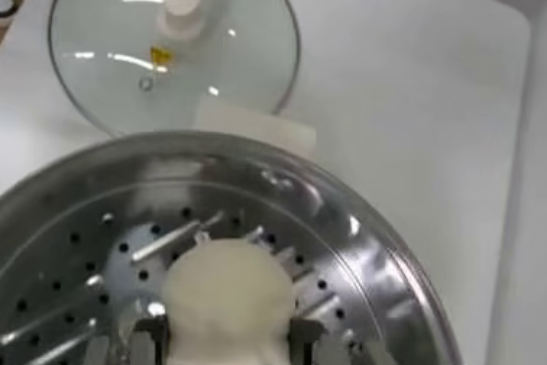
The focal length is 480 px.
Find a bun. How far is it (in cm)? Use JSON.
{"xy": [226, 301], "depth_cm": 23.0}
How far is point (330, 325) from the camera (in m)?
0.321
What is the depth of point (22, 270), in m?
0.307
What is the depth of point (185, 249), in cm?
32.7
